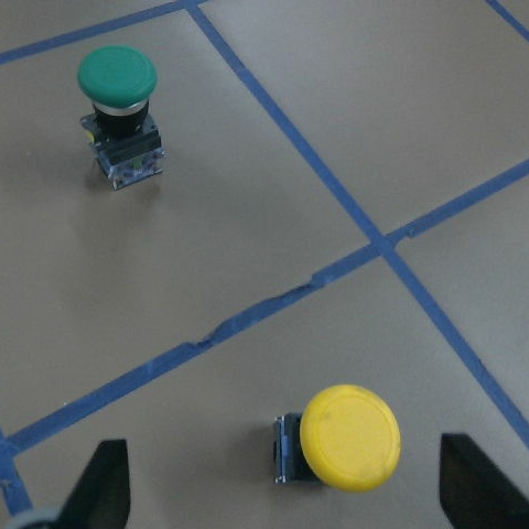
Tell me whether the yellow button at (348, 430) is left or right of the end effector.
right
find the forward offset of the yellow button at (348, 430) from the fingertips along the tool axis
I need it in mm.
29
